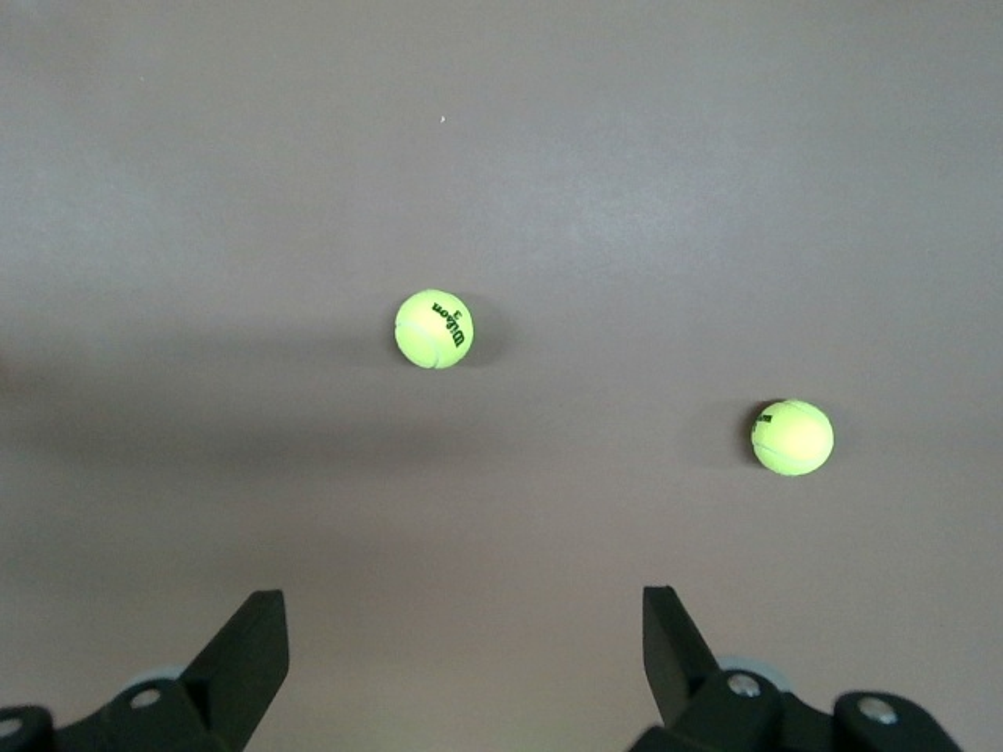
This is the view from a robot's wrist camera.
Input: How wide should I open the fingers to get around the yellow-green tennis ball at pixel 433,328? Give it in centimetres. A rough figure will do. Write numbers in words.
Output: Six centimetres.
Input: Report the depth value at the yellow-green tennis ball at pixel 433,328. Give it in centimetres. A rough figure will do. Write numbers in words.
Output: Fifty centimetres.
